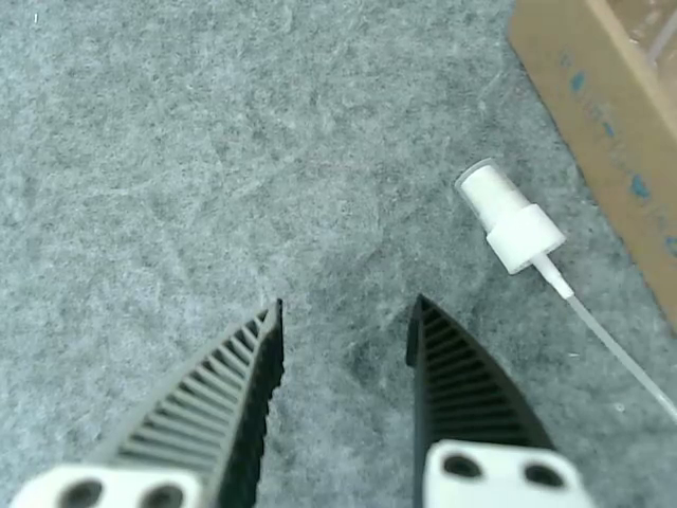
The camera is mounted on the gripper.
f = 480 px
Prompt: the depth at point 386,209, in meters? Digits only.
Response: 0.178

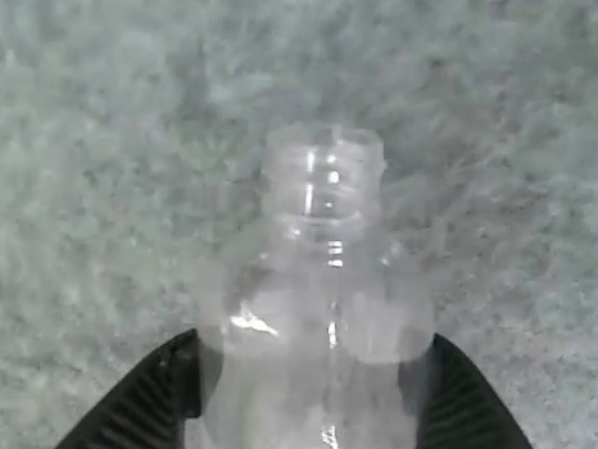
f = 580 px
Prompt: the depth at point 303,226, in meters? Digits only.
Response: 0.111

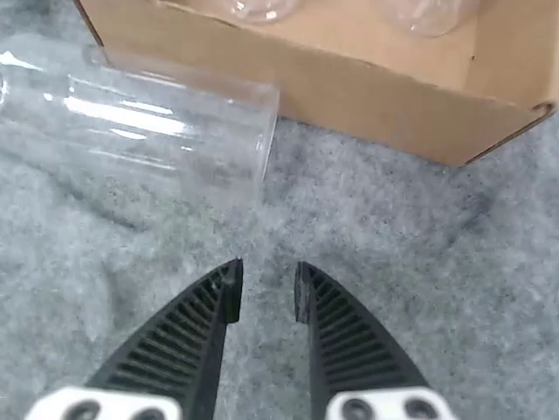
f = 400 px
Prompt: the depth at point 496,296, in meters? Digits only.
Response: 0.155

